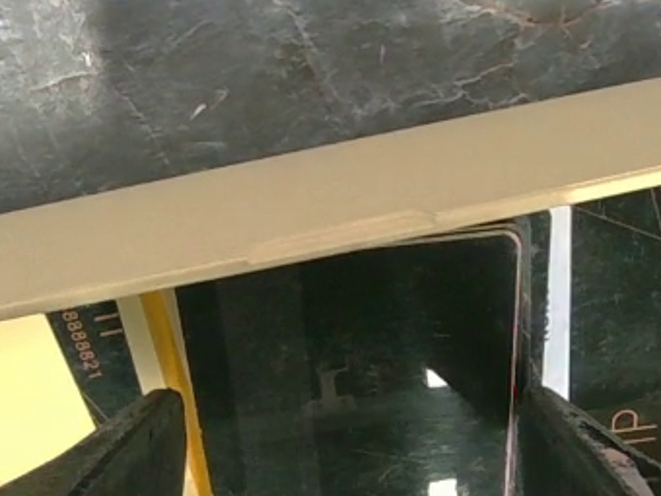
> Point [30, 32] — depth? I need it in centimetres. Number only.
14.0
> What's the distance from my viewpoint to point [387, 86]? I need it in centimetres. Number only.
14.8
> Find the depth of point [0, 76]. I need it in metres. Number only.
0.143
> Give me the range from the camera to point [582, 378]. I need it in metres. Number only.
0.161
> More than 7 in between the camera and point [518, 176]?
Nope.
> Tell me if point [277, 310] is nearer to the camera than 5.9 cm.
Nope.
